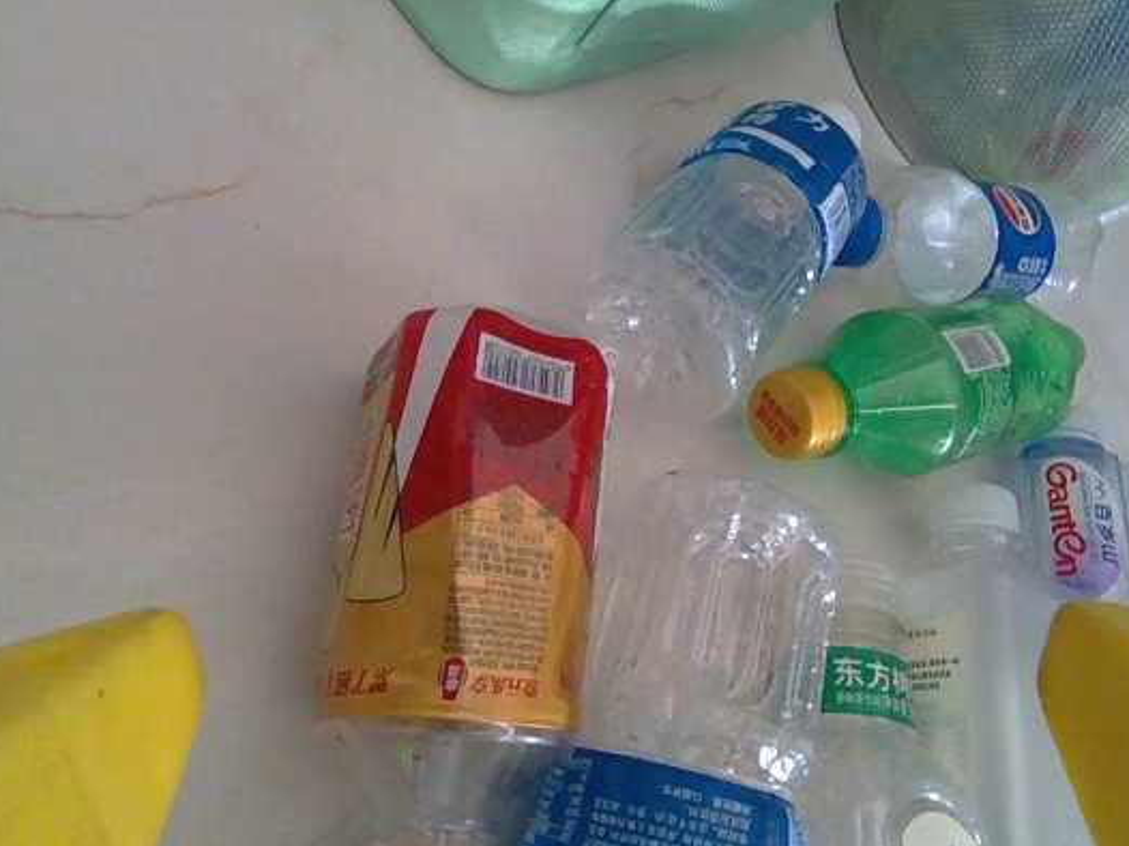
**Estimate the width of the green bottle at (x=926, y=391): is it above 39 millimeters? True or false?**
True.

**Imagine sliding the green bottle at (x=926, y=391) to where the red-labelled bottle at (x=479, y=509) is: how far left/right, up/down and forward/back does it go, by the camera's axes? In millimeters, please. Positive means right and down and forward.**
(-134, 18, -106)

